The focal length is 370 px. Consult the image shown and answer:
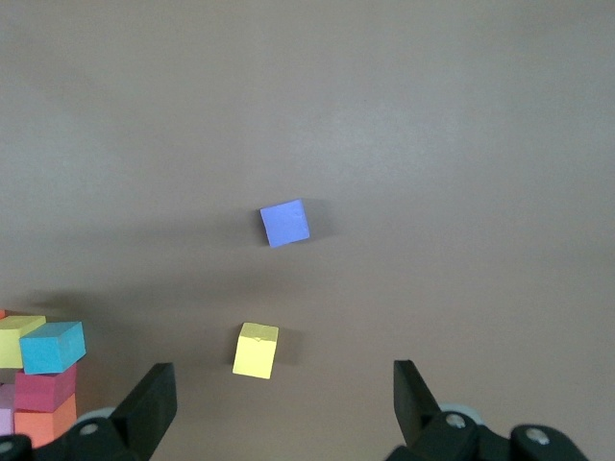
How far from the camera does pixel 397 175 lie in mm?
592

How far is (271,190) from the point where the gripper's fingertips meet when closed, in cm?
45.1

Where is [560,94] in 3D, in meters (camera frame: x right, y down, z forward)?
(0.392, -0.215, 0.576)

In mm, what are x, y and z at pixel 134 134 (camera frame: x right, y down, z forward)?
(-276, -153, 581)

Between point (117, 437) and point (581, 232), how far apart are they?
0.713 metres

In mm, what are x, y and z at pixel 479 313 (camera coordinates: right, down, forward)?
(286, 138, 625)

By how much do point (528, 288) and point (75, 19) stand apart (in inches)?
32.95

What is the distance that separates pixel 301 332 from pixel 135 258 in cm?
29.9

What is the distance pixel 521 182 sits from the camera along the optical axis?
59.5 cm

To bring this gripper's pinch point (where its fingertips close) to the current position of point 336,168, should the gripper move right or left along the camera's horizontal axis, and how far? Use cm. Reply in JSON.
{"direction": "right", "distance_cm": 5.3}

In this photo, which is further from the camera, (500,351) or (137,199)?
(500,351)

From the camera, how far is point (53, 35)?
0.561 meters

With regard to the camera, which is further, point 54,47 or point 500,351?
point 500,351

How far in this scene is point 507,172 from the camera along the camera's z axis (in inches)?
23.32

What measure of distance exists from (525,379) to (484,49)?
55.4 centimetres

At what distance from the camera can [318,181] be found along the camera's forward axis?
593 millimetres

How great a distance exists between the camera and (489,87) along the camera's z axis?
1.884 feet

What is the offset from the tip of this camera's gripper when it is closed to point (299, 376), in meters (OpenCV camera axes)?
(-0.007, 0.190, 0.475)

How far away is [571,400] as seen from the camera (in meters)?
0.648

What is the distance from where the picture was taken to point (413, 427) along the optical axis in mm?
123

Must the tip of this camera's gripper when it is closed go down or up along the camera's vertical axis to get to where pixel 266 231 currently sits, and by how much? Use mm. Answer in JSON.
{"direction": "up", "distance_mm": 60}

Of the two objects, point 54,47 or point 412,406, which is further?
point 54,47

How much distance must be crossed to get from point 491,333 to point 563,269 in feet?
0.524

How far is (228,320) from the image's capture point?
0.623 m

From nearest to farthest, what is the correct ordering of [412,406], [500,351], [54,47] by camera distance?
1. [412,406]
2. [54,47]
3. [500,351]

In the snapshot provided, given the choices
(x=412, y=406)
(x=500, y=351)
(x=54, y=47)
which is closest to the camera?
(x=412, y=406)

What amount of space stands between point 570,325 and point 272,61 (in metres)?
0.657
